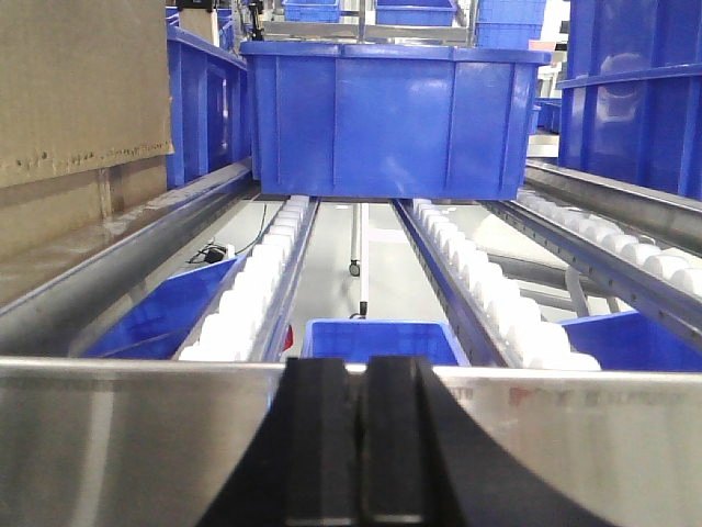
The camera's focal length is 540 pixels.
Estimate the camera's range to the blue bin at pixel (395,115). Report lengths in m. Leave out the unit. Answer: 0.648
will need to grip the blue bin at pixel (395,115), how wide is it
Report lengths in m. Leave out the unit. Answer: 0.177
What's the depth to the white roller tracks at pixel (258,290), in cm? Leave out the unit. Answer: 33.6
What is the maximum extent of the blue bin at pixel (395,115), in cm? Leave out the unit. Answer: 33.9
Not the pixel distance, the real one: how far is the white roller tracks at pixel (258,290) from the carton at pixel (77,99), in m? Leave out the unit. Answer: 0.177
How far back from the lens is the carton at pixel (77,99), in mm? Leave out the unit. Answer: 361
